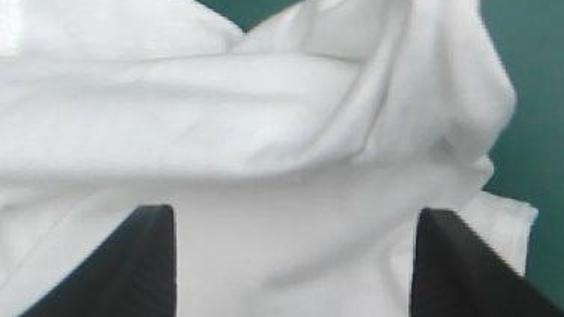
How much approach distance remains between the fingertips and the white T-shirt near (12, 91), in mm? No need to be exact. 115 millimeters
For the next grasp on the white T-shirt, shift left or shift right? left
